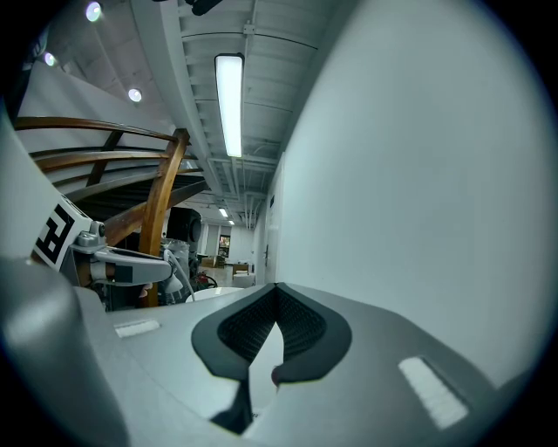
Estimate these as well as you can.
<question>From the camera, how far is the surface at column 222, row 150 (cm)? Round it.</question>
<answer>184 cm.</answer>
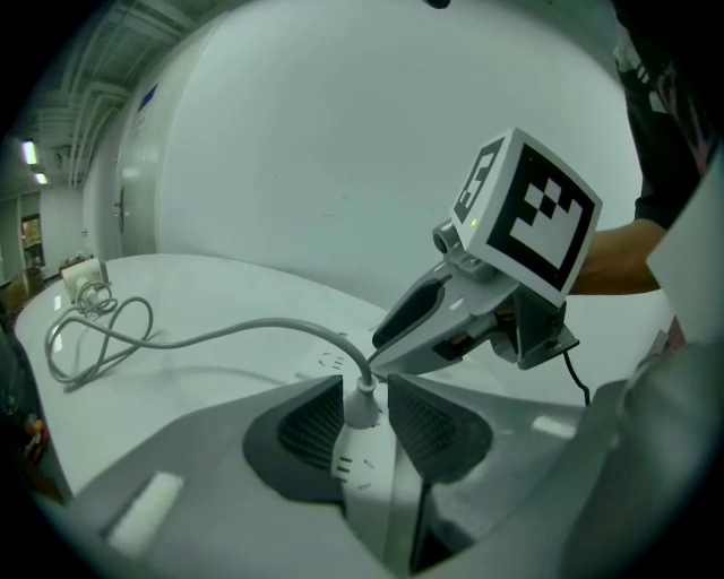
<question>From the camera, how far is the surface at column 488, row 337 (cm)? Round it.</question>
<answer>10 cm.</answer>
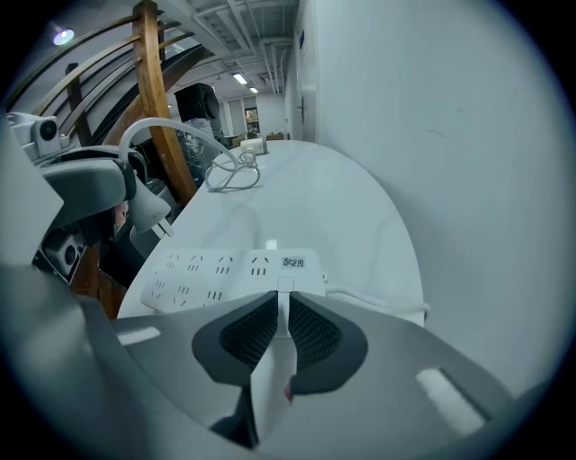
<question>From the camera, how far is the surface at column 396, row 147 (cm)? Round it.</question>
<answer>24 cm.</answer>
